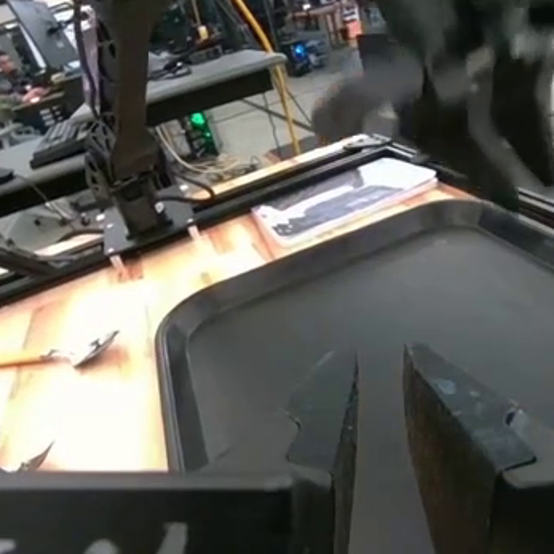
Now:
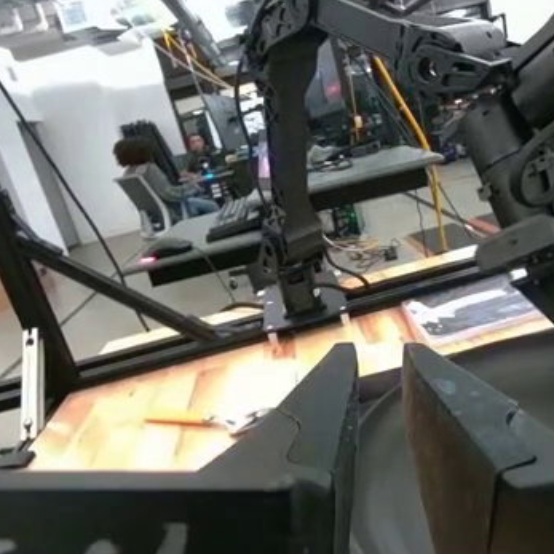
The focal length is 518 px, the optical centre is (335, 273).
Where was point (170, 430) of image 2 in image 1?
[3, 374]
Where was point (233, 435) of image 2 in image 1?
[77, 366]
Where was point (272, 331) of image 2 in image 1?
[114, 254]
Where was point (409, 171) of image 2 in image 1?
[252, 74]
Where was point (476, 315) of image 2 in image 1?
[326, 212]
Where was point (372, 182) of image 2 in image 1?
[213, 88]
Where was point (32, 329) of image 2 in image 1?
out of view
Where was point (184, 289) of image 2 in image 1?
[13, 225]
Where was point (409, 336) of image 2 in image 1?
[261, 241]
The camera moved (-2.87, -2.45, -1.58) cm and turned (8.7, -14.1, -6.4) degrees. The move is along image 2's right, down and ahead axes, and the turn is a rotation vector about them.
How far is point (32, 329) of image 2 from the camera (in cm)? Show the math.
Match in image 1: out of view, so can't triangulate
Depth ~ 70.8 cm
